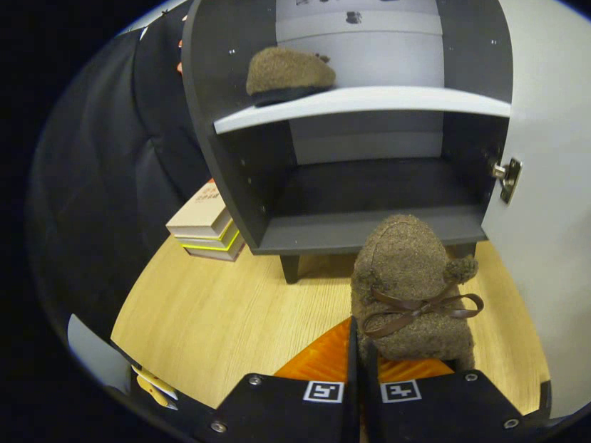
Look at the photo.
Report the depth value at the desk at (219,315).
37.5cm.
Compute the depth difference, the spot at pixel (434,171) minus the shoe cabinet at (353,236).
9.2cm.
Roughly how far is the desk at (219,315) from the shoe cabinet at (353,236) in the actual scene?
29.0cm.
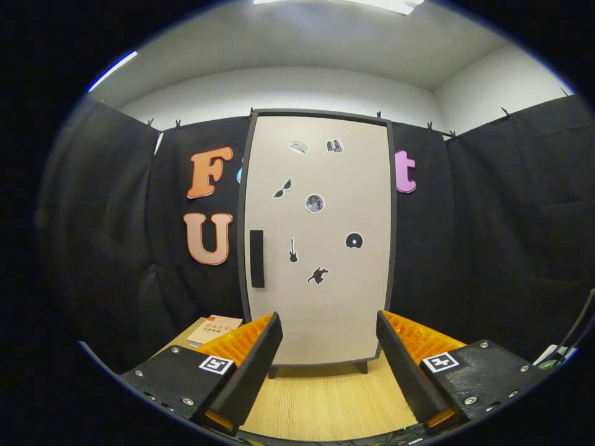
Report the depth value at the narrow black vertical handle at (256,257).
43.1cm.
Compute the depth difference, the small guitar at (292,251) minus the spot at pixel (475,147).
-26.9cm.
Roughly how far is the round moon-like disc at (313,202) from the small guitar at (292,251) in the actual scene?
13.6cm.
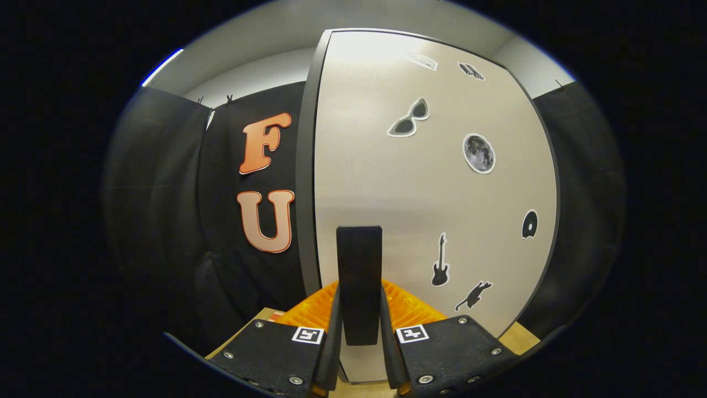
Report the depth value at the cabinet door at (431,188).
15.2cm.
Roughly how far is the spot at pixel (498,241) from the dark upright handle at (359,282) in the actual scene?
16.3cm.
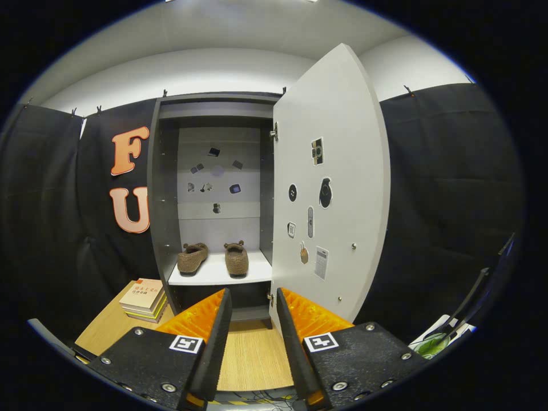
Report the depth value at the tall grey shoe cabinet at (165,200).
51.1cm.
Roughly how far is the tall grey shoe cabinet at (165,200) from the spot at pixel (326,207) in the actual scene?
47.5cm.
